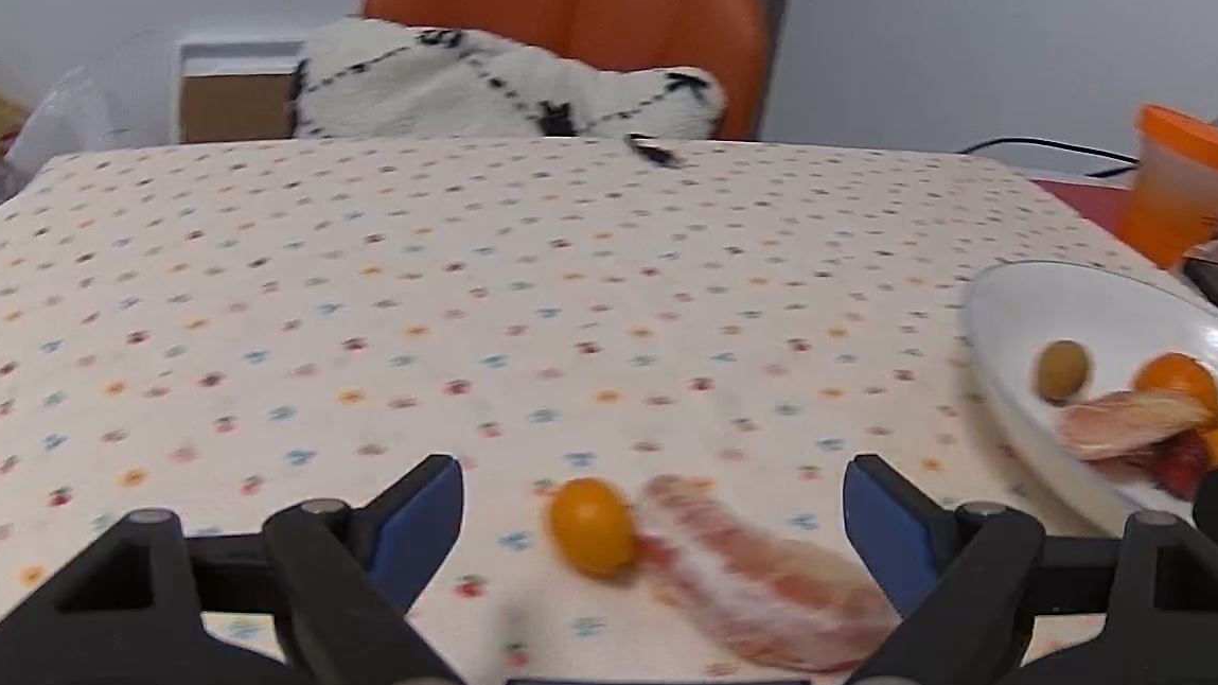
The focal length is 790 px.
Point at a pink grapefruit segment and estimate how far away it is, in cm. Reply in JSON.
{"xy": [765, 581], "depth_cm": 19.1}
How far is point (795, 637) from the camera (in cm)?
18.3
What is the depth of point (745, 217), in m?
0.441
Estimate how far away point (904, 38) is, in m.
1.443
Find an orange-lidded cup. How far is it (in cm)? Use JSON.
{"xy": [1179, 183], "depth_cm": 48.0}
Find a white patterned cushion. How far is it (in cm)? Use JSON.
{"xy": [494, 88], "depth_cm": 81.1}
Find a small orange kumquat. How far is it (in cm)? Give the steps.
Position in the image: (593, 525)
Edges: (564, 485), (620, 569)
Size in pixels = √((620 − 564)² + (569 − 485)²) = 101 px
Actual size ≈ 2.8 cm
Depth = focal length × actual size / size in pixels = 790 × 2.8 / 101 = 21.9 cm
